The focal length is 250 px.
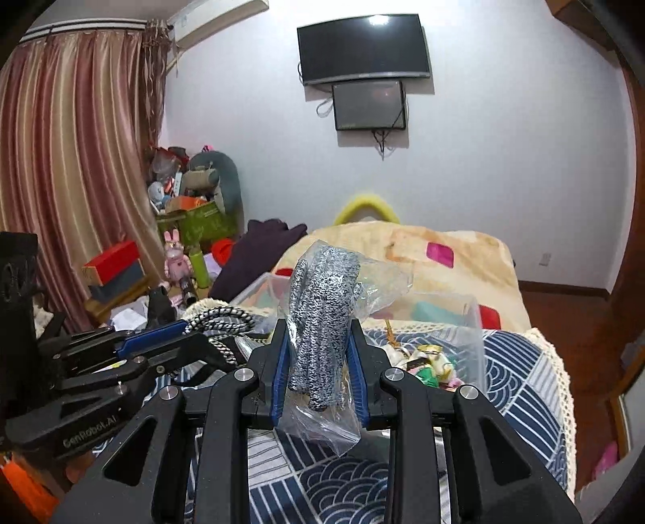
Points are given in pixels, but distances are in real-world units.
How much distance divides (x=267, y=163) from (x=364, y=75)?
85.4 cm

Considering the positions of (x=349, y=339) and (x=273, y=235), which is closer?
(x=349, y=339)

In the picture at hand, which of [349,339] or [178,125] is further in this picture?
[178,125]

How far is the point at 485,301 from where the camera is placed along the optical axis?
0.480m

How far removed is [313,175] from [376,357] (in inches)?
60.18

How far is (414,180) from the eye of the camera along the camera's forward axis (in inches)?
50.72

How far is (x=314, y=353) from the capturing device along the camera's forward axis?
10.5cm

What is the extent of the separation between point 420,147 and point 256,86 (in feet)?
3.660

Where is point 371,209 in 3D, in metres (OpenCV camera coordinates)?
(0.334, -0.350, 1.447)

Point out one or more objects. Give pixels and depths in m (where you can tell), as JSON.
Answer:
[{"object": "green box", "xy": [198, 225], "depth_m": 1.443}, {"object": "clear plastic bag", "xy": [323, 314]}]

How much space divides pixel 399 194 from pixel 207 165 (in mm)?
1312

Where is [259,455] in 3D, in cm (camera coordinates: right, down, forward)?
(-4.9, 16.5, 17.0)

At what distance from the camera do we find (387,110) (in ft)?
3.575

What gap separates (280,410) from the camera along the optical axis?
72mm

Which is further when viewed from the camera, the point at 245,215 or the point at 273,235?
the point at 245,215

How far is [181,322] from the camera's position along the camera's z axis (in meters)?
0.156

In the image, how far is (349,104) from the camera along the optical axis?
3.743 ft

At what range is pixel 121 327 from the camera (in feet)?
2.128
